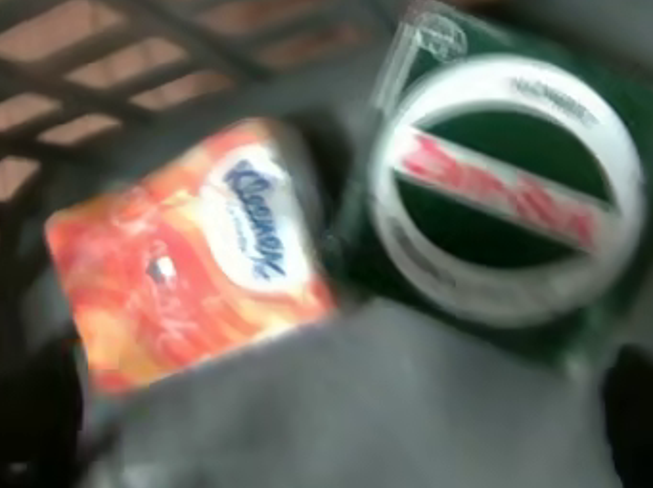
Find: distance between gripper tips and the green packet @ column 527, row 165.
6.5 centimetres.
